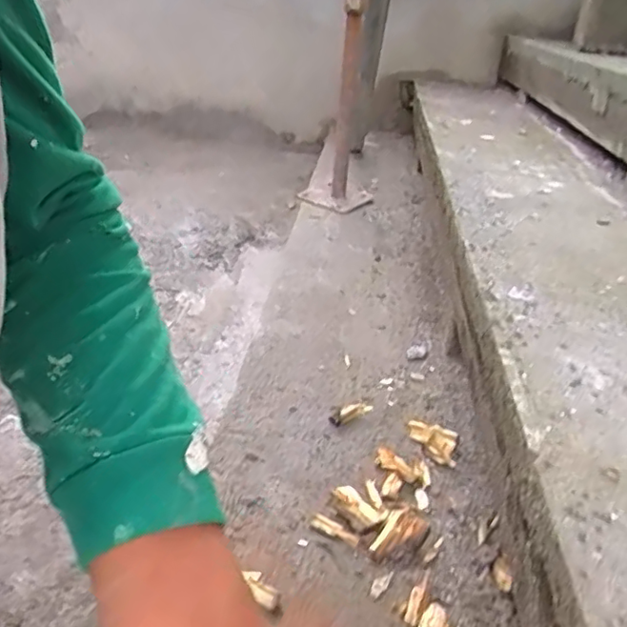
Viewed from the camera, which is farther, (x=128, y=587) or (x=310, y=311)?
(x=310, y=311)

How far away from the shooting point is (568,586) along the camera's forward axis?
0.276 meters

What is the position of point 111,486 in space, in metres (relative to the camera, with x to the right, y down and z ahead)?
(-0.084, 0.071, 0.245)

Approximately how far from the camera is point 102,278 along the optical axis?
29.2 centimetres

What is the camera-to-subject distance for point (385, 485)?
51.4 cm

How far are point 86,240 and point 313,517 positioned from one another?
295 millimetres

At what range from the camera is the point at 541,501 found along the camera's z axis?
320mm

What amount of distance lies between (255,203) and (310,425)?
35.43 inches

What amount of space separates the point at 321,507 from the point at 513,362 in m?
0.195

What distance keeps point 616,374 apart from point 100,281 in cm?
35.2

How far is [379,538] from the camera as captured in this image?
0.460 metres

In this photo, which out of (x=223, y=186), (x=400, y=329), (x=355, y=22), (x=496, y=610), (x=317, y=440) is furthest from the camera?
(x=223, y=186)

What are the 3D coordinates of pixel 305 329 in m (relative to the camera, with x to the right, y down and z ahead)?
(-0.010, 0.020, 0.754)

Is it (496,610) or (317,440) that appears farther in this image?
(317,440)

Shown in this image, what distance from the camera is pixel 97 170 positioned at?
314 millimetres

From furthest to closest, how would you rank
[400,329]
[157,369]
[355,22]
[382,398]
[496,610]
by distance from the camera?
[355,22]
[400,329]
[382,398]
[496,610]
[157,369]

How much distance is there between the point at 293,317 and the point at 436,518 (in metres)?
0.355

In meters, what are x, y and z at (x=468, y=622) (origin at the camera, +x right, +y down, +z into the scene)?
(0.106, 0.212, 0.414)

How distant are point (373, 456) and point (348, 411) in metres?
0.063

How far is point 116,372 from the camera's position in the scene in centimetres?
27.2

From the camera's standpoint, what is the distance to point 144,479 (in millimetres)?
250

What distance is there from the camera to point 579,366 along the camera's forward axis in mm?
429

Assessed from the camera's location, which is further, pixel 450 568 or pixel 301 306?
pixel 301 306
